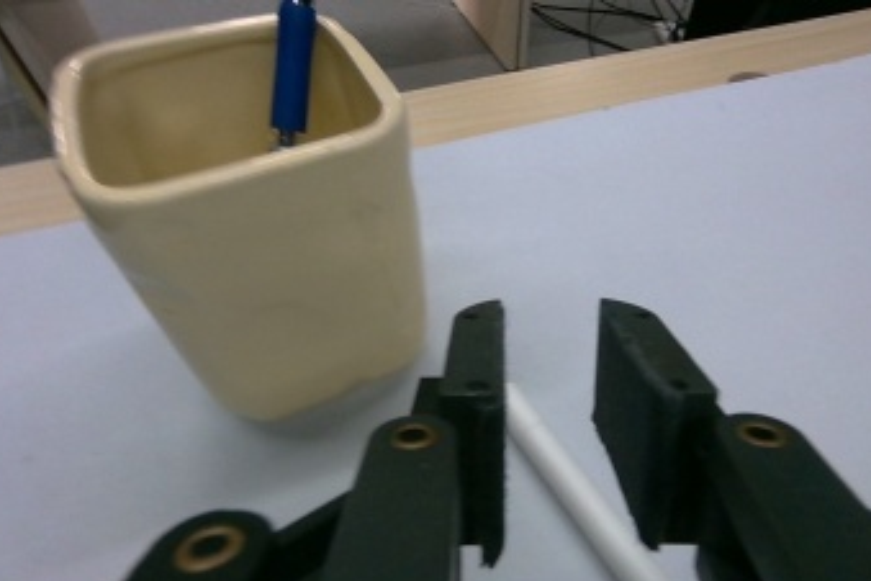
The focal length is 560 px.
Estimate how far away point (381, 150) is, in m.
0.147
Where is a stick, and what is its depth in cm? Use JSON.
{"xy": [576, 494], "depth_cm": 19.3}
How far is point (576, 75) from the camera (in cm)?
42.8
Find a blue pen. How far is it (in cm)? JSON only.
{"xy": [291, 68], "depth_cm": 17.0}
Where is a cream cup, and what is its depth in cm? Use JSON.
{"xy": [237, 219], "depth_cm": 13.8}
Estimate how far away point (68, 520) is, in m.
0.185
